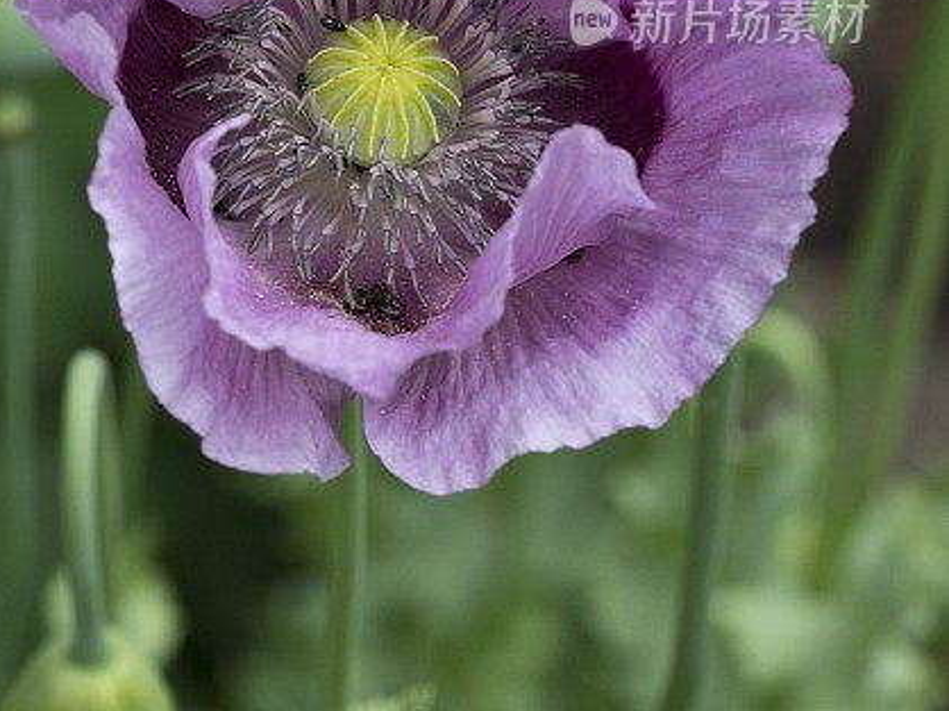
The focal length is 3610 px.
Q: Can I get the width of the yellow stigma disc?
A: A gripper closing on the yellow stigma disc needs an opening of about 1.8 centimeters.
Q: Please estimate how far the dark purple flower center at (330, 169) lies from the purple poppy flower at (421, 89).
A: The dark purple flower center at (330, 169) and the purple poppy flower at (421, 89) sit about 2.1 centimeters from each other.
